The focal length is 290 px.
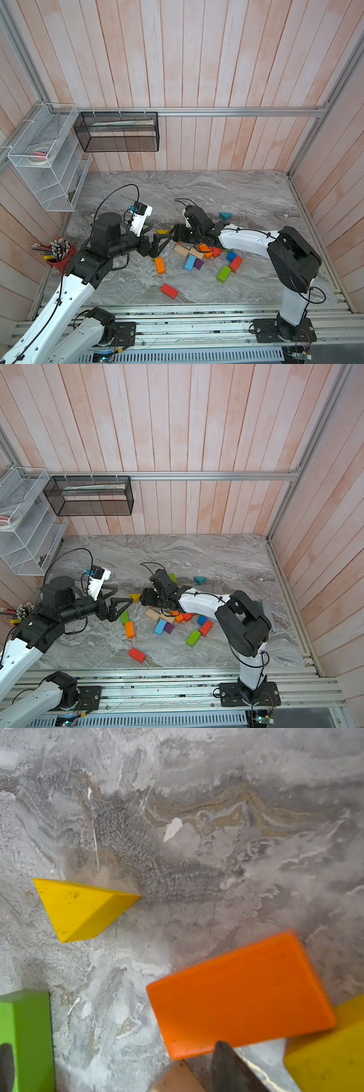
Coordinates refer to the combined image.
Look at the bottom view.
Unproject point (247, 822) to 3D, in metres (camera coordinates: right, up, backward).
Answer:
(0.028, 0.037, -0.140)

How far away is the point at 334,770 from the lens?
129mm

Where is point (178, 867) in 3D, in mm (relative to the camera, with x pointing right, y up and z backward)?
(-3, 20, -151)

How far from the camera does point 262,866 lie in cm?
13.8

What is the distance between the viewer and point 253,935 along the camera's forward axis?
0.459ft

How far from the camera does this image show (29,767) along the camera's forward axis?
0.192 m

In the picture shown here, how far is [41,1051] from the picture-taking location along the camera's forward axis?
0.172m

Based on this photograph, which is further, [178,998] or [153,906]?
[153,906]

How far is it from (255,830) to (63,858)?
0.381 ft

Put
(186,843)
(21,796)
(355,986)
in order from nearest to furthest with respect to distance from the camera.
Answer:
1. (355,986)
2. (186,843)
3. (21,796)

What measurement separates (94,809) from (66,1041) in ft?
0.457

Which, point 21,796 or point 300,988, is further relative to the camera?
point 21,796

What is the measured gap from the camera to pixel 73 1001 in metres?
0.177

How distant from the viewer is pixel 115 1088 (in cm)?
16.6

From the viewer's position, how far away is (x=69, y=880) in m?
0.178

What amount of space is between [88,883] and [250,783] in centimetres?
10.1

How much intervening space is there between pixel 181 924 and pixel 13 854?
0.142 m

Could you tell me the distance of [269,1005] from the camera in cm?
11.0

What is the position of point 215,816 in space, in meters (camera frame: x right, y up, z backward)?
(0.014, 0.042, -0.145)

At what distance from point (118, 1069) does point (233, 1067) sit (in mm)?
101

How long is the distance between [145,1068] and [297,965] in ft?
0.326

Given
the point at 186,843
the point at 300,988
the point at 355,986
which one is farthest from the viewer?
the point at 186,843

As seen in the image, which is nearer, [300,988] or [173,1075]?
[300,988]
